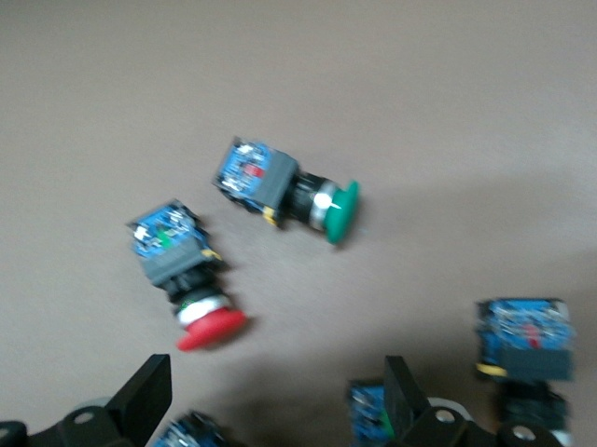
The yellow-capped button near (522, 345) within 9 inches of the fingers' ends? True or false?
True
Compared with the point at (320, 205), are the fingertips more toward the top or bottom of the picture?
Bottom
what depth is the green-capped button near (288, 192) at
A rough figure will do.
8 inches
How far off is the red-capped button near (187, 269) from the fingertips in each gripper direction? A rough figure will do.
Left by 2 inches / up by 1 inch / forward by 1 inch
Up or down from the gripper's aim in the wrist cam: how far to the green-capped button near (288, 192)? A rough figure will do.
Up by 3 inches
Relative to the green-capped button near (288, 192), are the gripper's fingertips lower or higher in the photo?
Lower
